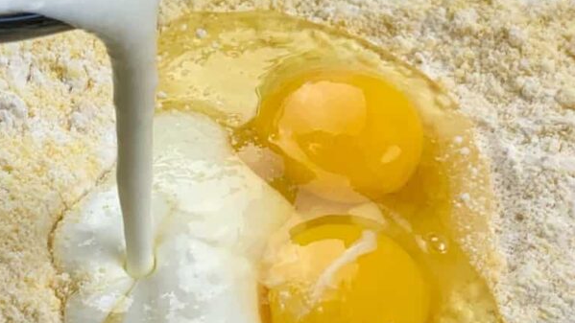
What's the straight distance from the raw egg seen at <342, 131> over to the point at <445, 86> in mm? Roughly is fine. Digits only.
37

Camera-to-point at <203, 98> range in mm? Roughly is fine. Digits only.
376

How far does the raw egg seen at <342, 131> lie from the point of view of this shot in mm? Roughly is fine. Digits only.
353

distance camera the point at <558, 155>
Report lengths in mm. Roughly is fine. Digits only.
355

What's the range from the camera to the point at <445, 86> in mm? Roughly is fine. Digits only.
375

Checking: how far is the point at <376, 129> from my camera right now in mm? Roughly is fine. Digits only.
354

